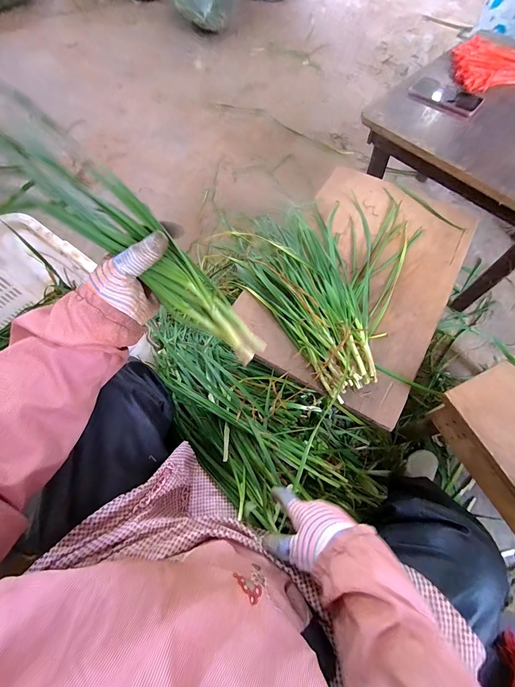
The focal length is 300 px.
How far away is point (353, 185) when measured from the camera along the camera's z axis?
722 millimetres

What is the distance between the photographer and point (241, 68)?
1.65m

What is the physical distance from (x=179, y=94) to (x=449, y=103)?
4.464 feet

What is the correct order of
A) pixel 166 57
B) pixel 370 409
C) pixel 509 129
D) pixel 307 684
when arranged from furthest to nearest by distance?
pixel 166 57 → pixel 509 129 → pixel 370 409 → pixel 307 684

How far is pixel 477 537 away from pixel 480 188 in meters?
0.68

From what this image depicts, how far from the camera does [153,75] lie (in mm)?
1624

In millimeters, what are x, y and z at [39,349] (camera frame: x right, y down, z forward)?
(-199, 6, 276)

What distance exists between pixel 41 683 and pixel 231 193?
1300 mm

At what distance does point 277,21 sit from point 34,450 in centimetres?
262.8

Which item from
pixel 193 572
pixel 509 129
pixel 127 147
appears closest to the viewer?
pixel 193 572

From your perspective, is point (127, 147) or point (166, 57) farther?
point (166, 57)

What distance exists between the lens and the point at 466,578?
1.121ft

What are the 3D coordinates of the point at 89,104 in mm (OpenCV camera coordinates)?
(-815, -1154, 1463)

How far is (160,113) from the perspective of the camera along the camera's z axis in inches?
58.16

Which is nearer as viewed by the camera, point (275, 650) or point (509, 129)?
point (275, 650)

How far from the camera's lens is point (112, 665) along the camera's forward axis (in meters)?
0.19

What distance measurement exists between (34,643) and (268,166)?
1.43 meters

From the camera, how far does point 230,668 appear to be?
215 millimetres

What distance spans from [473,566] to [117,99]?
2100 mm

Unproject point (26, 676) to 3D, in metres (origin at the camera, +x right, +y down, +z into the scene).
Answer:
(-0.125, 0.179, 0.163)

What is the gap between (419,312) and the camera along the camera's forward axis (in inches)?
22.26

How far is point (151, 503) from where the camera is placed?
403 millimetres

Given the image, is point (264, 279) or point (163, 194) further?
point (163, 194)
